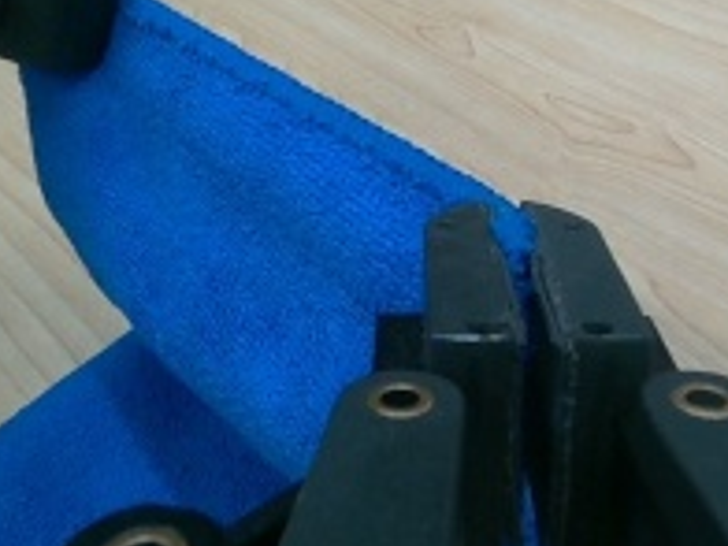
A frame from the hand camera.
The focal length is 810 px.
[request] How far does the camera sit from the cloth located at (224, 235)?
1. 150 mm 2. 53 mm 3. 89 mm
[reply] 1.
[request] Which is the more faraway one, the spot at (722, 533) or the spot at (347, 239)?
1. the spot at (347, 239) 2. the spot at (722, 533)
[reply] 1.
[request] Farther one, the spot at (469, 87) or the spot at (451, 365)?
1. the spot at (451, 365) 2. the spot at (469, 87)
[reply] 2.
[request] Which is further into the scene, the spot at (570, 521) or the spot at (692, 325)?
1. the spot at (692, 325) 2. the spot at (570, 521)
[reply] 1.
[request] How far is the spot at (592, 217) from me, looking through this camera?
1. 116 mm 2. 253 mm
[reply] 2.
